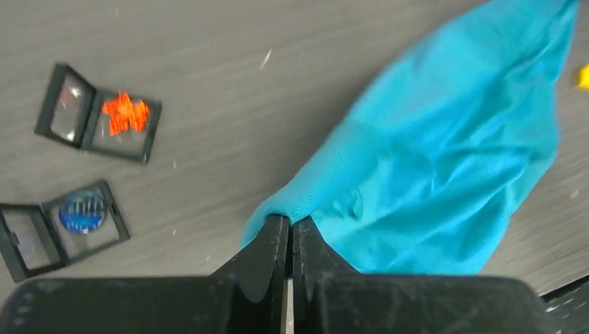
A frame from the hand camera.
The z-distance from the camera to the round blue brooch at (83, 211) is 368 mm.
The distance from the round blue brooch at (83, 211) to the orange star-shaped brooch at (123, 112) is 108 mm.
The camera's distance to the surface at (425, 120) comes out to 406 mm.
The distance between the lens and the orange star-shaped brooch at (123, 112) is 386 mm.
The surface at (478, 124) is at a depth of 424 mm.
